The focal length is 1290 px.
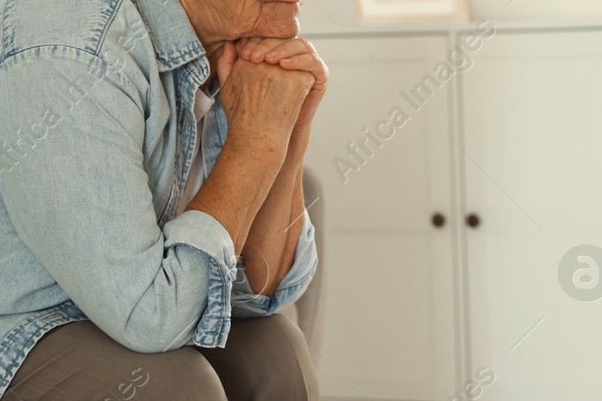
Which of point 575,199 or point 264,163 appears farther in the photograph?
point 575,199

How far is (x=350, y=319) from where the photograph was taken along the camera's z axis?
3.04m

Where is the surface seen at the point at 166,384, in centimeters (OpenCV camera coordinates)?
(-14, 19, 137)

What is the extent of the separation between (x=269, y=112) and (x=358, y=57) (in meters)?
1.38

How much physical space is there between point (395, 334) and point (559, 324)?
0.39 meters

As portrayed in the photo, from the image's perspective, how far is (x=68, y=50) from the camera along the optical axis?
1.38 metres

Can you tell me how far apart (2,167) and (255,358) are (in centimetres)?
41

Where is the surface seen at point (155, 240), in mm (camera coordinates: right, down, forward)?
(-152, 42, 1389)

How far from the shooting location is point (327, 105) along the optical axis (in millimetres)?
2996

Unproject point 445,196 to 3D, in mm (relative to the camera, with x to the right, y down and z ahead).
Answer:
(324, -8, 2905)

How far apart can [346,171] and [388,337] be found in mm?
392

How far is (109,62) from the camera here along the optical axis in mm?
1401

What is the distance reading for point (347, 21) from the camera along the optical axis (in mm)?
3340

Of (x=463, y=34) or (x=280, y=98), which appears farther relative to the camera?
(x=463, y=34)

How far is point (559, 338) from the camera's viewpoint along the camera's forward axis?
112 inches

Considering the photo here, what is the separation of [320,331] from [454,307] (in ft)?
2.65

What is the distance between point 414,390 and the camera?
2.98 m

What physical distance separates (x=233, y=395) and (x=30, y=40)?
19.8 inches

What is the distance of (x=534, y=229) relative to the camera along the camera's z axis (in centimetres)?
284

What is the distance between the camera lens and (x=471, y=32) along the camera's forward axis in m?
2.84

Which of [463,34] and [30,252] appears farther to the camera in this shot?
[463,34]
